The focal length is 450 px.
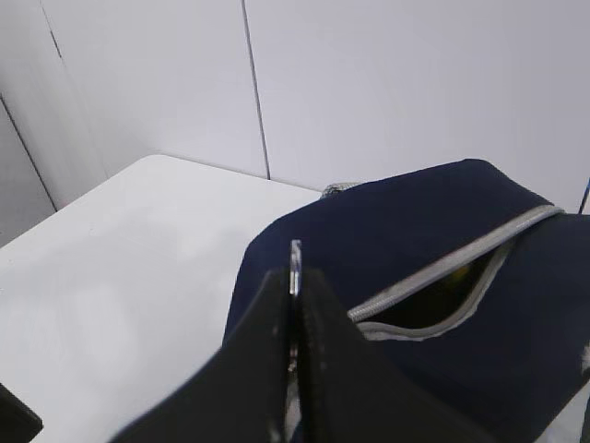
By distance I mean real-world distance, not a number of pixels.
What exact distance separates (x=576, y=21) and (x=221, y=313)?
441mm

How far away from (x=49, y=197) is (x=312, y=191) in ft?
2.645

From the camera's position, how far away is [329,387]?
0.069m

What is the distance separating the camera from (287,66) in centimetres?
58.2

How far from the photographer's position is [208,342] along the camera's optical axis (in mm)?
459

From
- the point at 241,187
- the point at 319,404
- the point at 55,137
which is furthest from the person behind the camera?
the point at 55,137

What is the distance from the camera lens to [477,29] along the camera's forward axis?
44.9 centimetres

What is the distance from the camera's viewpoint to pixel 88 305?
1.693 feet

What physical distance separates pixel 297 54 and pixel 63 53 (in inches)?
18.81

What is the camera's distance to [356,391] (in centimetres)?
6.8

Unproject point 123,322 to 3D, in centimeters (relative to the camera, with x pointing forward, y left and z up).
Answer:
(49.0, 18.7, -12.7)

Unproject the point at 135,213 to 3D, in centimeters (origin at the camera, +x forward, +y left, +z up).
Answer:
(66.5, 23.8, -1.3)

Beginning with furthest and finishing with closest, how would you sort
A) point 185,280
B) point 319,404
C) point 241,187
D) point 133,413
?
point 241,187 → point 185,280 → point 133,413 → point 319,404

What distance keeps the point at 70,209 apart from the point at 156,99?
8.58 inches

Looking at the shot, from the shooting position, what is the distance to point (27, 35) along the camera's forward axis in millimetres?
823

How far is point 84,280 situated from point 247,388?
1.796 ft

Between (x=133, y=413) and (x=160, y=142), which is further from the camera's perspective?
(x=160, y=142)

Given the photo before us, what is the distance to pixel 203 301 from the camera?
50.7 cm

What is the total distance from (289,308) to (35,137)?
1100mm

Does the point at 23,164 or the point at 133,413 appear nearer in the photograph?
the point at 133,413

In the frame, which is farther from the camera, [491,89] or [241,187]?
[241,187]

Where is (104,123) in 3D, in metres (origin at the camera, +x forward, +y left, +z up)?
(0.853, 0.361, 0.153)

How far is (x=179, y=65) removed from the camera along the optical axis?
0.674 m
